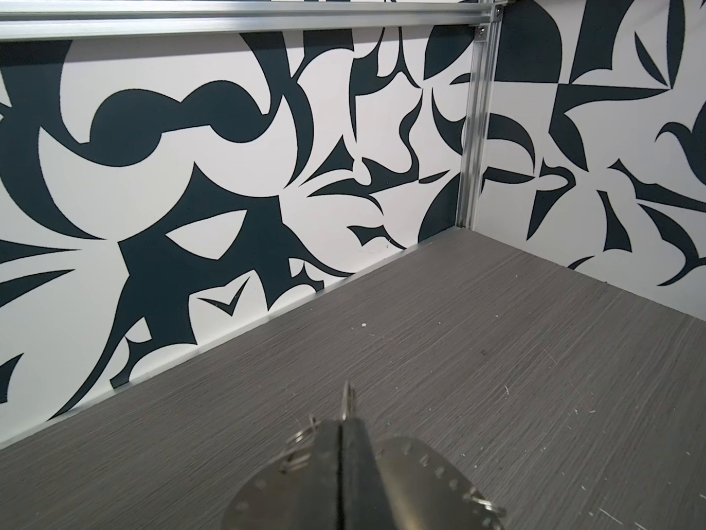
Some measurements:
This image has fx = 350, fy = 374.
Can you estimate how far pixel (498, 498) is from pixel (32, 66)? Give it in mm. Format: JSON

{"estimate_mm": 586}

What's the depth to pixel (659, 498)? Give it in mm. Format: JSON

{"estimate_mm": 348}

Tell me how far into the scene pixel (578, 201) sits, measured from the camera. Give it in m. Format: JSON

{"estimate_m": 0.701}

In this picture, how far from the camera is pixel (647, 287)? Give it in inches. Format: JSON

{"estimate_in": 26.2}

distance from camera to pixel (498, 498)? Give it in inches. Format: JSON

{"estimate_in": 13.6}

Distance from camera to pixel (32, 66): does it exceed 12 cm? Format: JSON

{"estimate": true}

